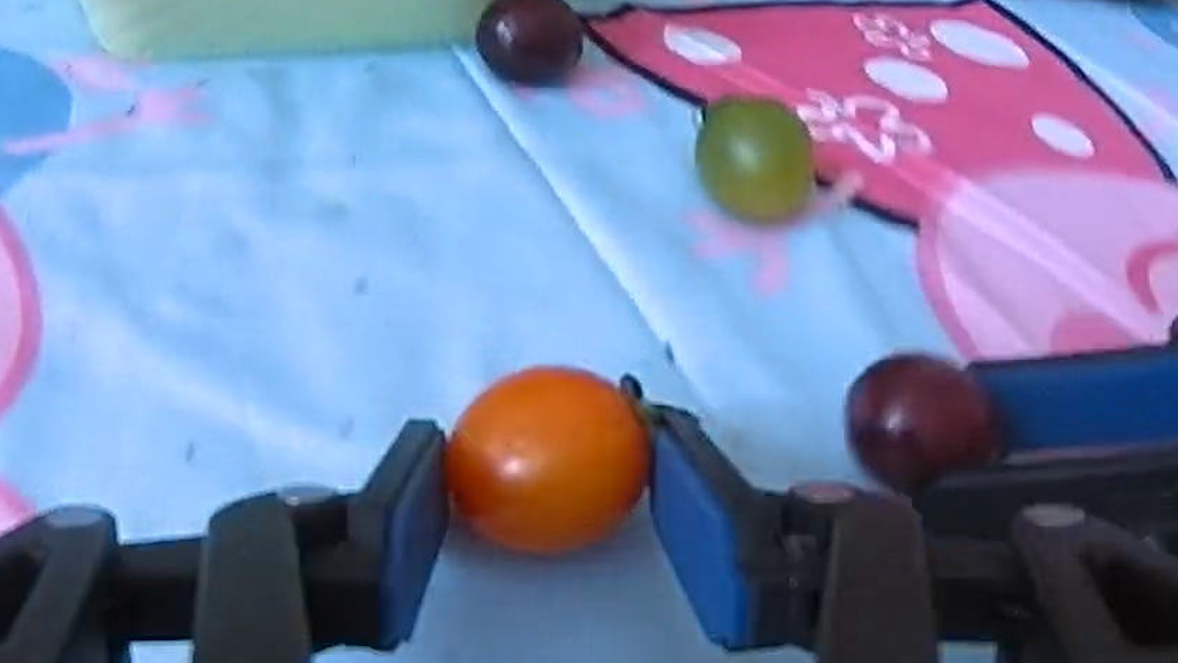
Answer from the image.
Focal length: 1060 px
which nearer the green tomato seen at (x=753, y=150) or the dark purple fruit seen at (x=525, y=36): the green tomato
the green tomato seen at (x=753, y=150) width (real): 2.7 cm
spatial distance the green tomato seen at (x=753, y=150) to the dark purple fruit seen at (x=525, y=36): 7.3 cm
